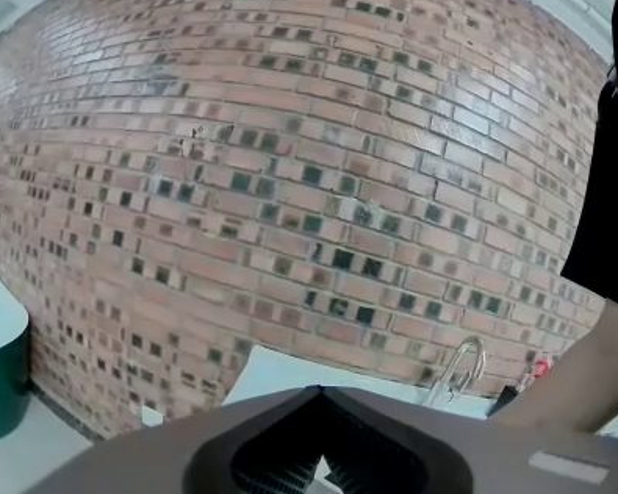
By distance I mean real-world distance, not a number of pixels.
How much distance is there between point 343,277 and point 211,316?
37.4 centimetres

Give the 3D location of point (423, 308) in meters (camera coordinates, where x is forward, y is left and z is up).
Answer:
(0.568, -0.301, -0.160)

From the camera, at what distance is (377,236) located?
1.891ft

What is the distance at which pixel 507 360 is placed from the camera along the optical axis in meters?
0.545

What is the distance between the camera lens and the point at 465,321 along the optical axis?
0.558 meters

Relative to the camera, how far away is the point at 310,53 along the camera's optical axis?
0.591 meters

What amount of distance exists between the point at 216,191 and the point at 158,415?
78.4 cm

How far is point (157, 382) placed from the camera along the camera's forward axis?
2.078ft

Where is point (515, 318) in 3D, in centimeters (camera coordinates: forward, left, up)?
(54.4, -62.0, -20.1)

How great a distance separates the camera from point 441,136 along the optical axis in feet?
1.849

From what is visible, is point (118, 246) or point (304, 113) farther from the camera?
point (118, 246)

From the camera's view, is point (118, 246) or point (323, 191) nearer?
point (323, 191)

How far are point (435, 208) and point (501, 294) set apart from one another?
1.062 feet

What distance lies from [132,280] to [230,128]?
1.746ft

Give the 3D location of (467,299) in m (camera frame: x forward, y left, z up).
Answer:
(0.558, -0.432, -0.137)

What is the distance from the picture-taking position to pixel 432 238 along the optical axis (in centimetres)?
56.6

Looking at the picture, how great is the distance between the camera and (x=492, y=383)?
0.548 metres

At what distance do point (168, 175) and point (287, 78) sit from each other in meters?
0.426

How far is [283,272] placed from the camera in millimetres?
595

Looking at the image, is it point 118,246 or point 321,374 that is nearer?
point 321,374

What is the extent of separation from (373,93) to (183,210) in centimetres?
60.2
